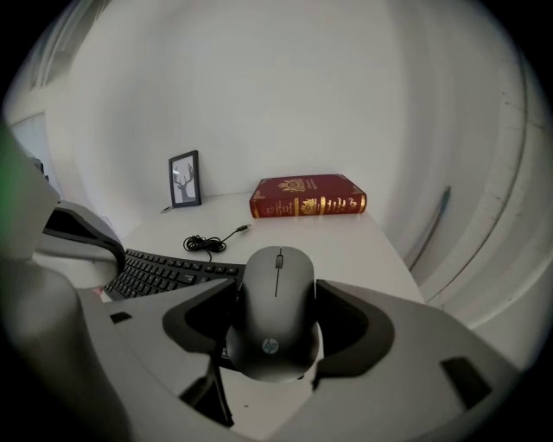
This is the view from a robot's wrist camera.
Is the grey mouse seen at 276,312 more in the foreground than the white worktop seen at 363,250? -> yes
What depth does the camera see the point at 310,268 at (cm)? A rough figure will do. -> 10 centimetres
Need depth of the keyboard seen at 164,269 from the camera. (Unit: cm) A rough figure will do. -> 18 centimetres
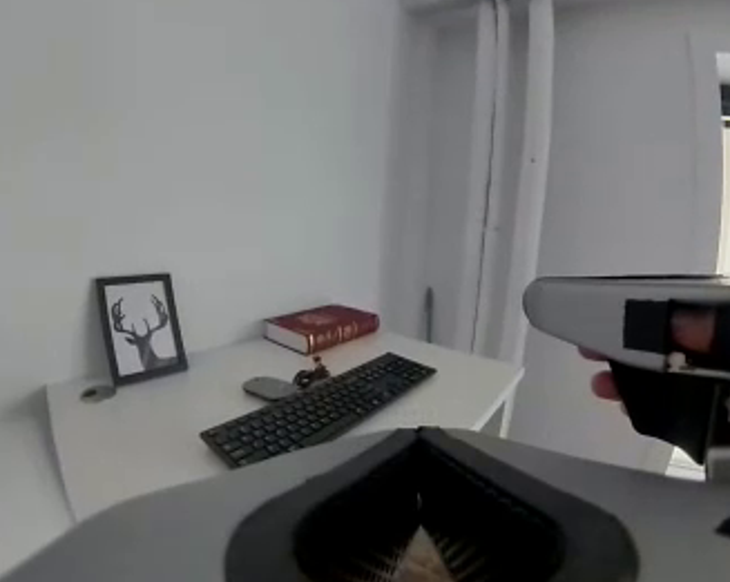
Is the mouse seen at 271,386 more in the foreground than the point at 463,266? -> yes
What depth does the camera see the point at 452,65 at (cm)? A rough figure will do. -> 122 centimetres
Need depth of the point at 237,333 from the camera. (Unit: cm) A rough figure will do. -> 83 centimetres
